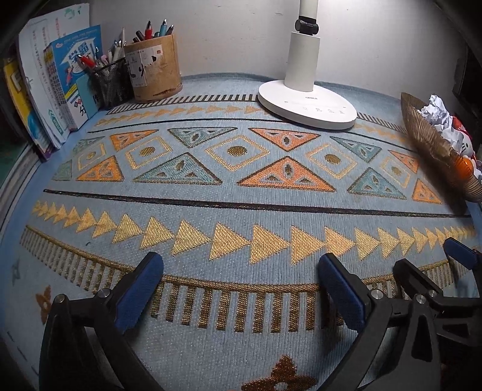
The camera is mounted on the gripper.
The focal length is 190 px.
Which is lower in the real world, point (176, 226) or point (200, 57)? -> Point (176, 226)
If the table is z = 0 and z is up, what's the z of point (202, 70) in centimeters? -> 2.6 cm
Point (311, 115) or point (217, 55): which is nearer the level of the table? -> Point (311, 115)
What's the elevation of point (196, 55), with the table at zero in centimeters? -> 6.1 cm
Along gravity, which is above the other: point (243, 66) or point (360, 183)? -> Point (243, 66)
